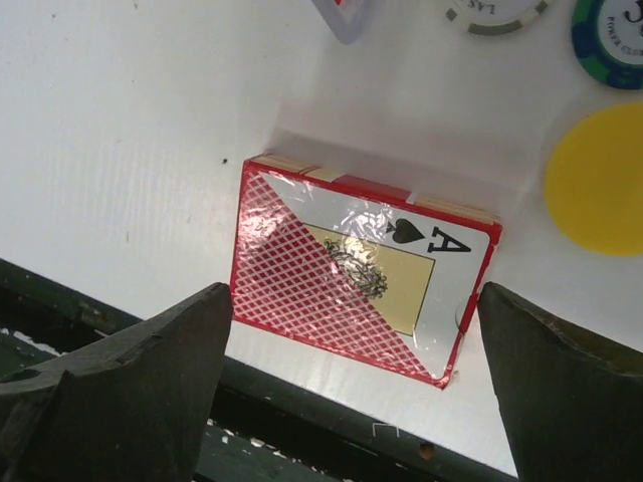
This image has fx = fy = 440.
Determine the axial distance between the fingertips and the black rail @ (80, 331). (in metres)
The remaining forward travel before the fingers are even with the black rail @ (80, 331) is 0.023 metres.
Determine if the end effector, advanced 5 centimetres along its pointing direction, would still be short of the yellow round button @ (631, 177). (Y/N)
N
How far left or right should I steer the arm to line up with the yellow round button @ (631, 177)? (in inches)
The left/right gap between the gripper fingers and the yellow round button @ (631, 177) measures 3.5 inches to the right.
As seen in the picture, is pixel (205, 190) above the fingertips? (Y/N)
Y.
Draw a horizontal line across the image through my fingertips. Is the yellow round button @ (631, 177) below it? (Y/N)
N.
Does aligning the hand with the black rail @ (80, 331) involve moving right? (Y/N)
N
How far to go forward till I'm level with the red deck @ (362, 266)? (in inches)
The fingertips would draw even with the red deck @ (362, 266) after a forward move of 0.3 inches.
